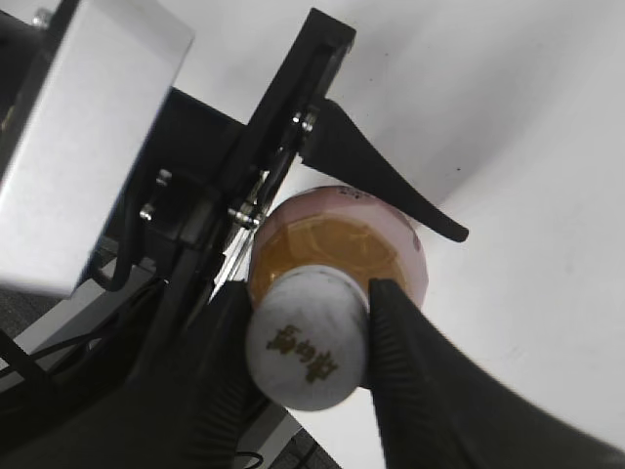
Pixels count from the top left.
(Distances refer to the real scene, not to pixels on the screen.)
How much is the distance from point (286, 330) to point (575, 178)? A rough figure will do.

25 centimeters

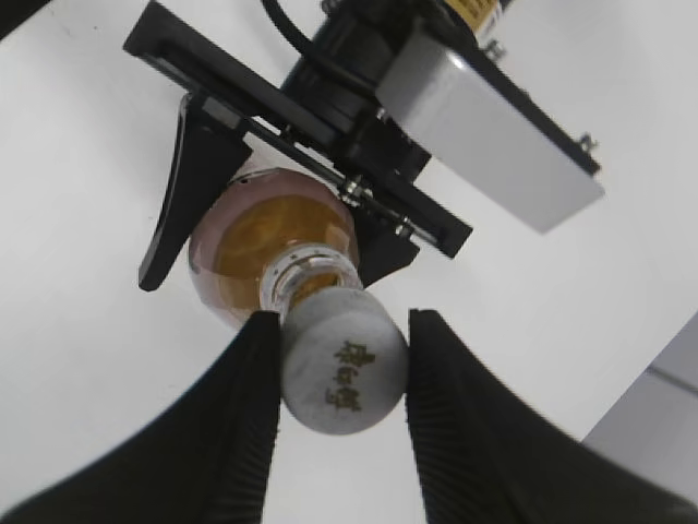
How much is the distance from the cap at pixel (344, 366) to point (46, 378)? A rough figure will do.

29 centimeters

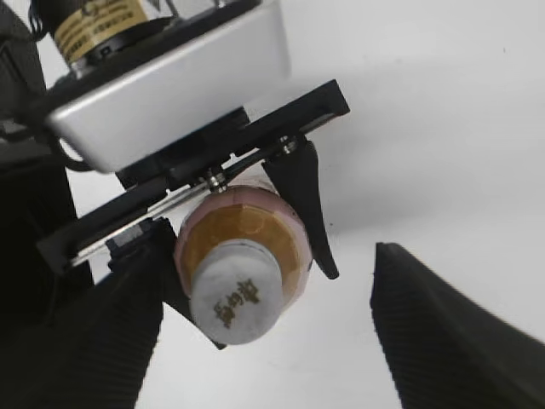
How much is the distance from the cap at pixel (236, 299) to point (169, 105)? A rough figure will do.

6 centimeters

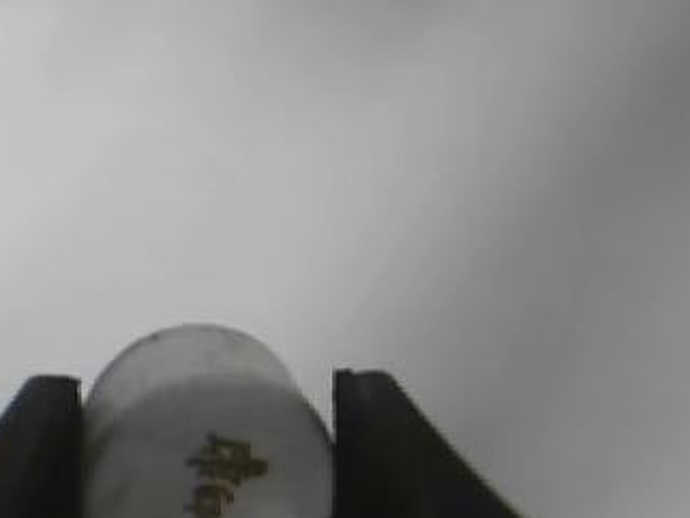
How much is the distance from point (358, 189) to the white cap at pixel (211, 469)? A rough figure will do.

12 centimeters

